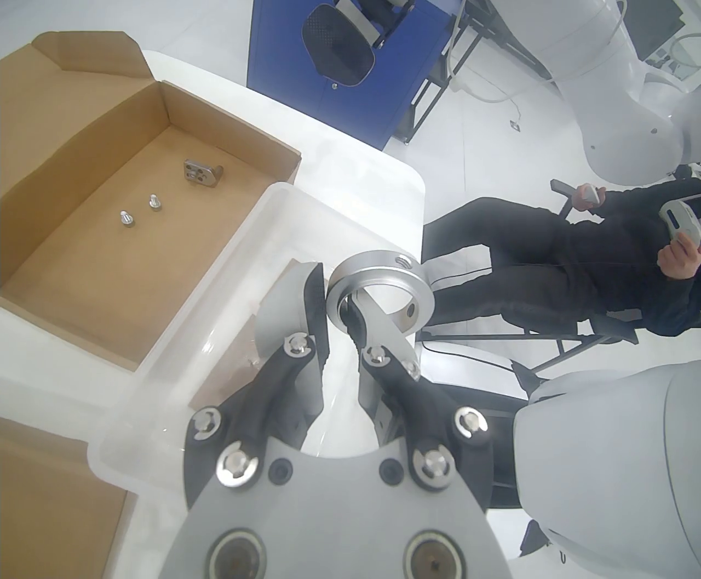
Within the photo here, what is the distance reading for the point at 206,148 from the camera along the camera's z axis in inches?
15.24

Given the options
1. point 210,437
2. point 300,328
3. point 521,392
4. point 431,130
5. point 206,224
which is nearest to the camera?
point 210,437

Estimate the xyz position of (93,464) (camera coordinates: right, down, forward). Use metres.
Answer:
(-0.160, 0.114, 0.156)

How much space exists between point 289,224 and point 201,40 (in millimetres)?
1987

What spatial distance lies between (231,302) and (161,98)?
0.983 ft

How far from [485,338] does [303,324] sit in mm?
1154

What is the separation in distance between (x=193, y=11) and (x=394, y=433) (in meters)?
2.653

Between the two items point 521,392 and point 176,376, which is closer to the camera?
point 176,376

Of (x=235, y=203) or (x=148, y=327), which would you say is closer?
(x=148, y=327)

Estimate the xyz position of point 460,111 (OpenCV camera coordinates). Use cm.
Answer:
(105.5, -154.8, 220.7)

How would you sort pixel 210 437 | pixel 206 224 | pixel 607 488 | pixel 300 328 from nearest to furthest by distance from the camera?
1. pixel 210 437
2. pixel 300 328
3. pixel 607 488
4. pixel 206 224

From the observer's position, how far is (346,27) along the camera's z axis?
188 mm

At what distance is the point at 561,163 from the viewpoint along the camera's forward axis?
2.489m

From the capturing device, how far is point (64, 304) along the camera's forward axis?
254 millimetres

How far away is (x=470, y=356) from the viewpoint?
82.3 cm

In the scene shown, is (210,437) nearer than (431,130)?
Yes

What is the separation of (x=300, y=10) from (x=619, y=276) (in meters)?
1.314

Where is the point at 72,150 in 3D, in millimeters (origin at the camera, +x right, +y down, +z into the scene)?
(-289, -150, 259)

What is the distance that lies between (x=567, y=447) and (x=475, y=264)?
4.511 ft

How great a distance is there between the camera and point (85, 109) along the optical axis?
285mm

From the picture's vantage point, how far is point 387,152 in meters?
1.643

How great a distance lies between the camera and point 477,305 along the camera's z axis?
867mm

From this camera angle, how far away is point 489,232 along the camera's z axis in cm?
92.2
